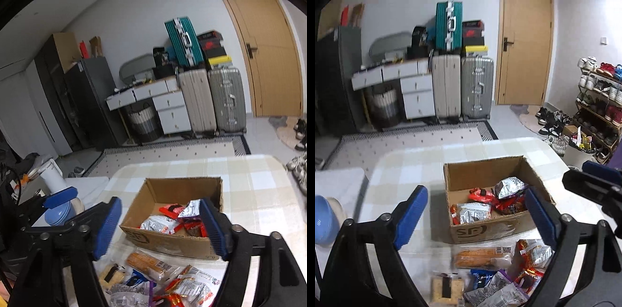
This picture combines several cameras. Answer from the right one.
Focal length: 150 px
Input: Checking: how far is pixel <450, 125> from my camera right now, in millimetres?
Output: 1642 millimetres
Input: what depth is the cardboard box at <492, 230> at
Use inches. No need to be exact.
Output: 10 inches
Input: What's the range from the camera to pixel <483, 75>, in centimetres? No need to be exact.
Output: 142 centimetres
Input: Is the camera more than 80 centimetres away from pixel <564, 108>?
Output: Yes
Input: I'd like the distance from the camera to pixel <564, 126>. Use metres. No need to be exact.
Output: 1.39 metres
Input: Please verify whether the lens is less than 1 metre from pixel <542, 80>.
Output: No
